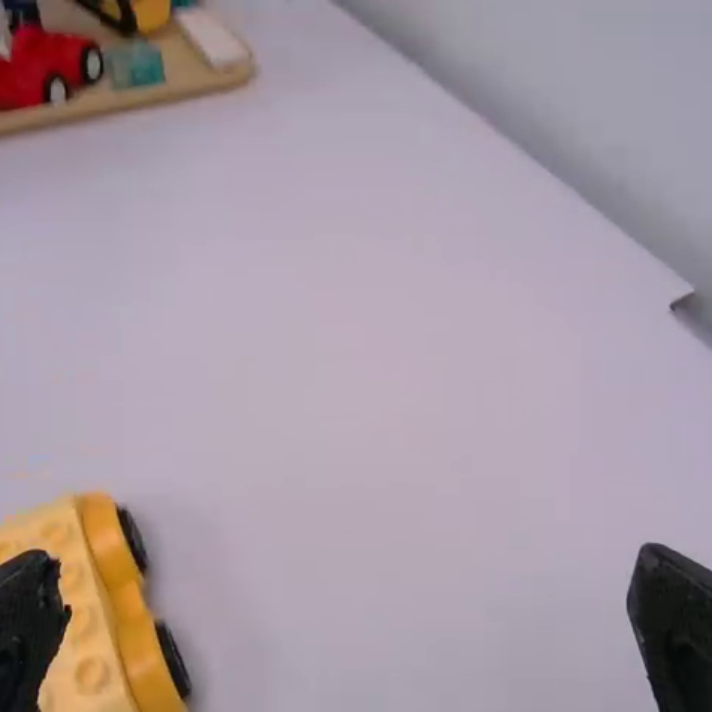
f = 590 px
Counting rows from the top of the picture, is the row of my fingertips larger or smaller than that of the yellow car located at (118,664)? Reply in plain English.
The row number is smaller for the fingertips.
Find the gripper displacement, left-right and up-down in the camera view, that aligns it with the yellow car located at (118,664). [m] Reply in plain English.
You'd go 0.068 metres left and 0.084 metres down.
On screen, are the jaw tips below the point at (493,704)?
No.
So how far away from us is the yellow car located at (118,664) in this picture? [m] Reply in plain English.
I'd say 0.174 metres.
